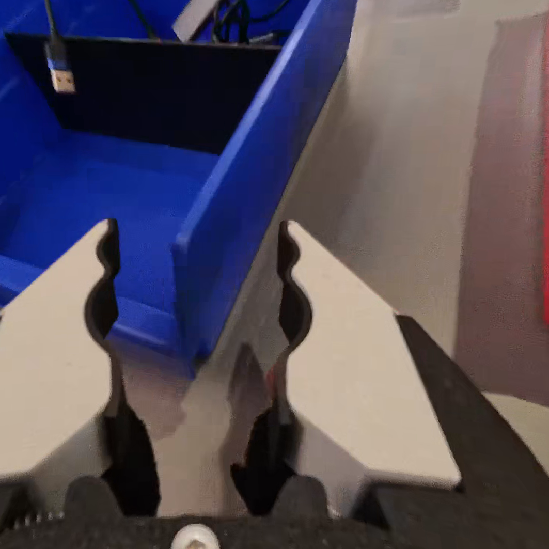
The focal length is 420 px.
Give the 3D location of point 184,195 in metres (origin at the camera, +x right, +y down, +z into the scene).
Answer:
(-0.059, -0.049, 0.254)

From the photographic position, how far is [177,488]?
0.167 meters

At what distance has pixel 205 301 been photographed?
0.497 feet

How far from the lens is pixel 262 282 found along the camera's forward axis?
220mm

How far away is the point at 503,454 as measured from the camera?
7.2 centimetres

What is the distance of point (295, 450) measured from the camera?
0.244 feet

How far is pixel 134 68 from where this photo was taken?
0.226 meters

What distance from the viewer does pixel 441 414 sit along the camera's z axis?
0.252 ft

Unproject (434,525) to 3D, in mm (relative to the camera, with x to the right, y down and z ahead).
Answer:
(20, 34, 61)

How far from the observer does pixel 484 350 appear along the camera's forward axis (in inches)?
7.82

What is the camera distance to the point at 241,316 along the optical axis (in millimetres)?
210
